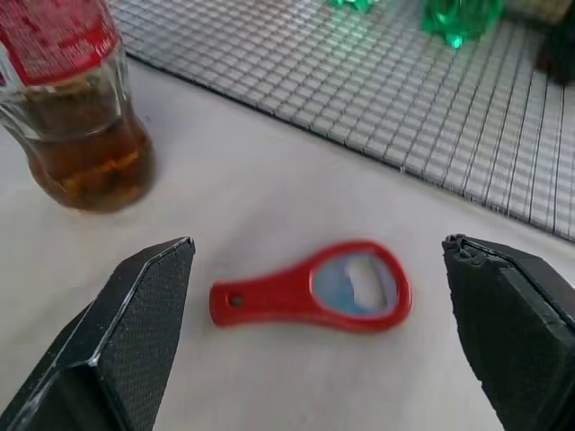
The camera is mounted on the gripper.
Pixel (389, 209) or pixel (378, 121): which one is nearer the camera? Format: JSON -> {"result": "pixel (389, 209)"}
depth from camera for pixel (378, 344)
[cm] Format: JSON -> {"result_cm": 15.1}
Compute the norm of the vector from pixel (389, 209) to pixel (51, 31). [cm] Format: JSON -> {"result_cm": 16.6}
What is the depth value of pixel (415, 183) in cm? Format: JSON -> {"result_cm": 20.9}
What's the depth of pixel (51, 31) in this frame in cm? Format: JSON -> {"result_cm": 11.3}
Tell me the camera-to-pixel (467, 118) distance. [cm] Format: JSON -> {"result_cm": 25.5}
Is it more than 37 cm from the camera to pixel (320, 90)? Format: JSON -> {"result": false}
